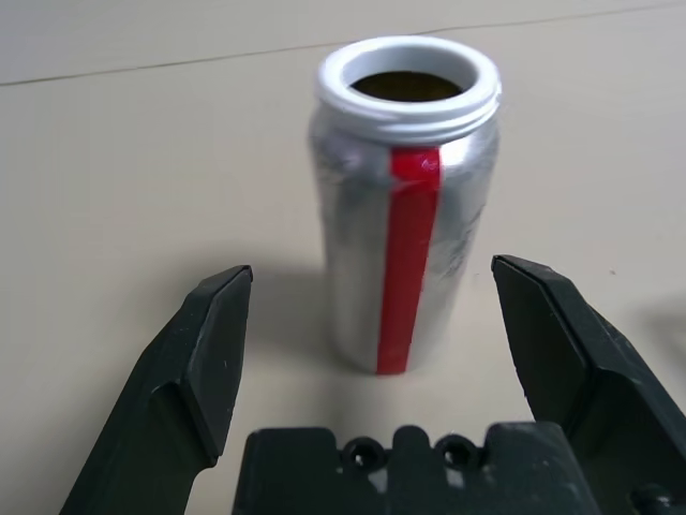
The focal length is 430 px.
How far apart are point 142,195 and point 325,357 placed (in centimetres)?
16.0

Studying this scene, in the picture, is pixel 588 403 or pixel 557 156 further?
pixel 557 156

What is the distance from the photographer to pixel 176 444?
79mm

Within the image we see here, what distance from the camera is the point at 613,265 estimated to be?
22.0 centimetres

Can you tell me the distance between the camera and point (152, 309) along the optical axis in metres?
0.201

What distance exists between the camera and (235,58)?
393mm

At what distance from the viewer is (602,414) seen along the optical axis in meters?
0.078

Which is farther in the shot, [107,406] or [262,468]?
[107,406]

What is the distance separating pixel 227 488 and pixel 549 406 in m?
0.115

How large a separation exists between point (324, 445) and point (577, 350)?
5.2 cm

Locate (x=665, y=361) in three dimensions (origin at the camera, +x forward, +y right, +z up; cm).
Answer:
(18.2, 13.9, -4.4)

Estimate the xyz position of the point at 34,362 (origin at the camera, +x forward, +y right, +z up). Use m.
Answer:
(0.182, -0.135, -0.044)

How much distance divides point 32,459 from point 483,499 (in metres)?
0.172

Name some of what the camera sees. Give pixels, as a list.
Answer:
- bottle (407, 215)

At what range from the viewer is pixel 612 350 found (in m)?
0.078

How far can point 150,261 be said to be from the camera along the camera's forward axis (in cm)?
22.1

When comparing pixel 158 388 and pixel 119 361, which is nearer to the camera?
pixel 158 388

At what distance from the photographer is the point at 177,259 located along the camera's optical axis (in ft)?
0.731
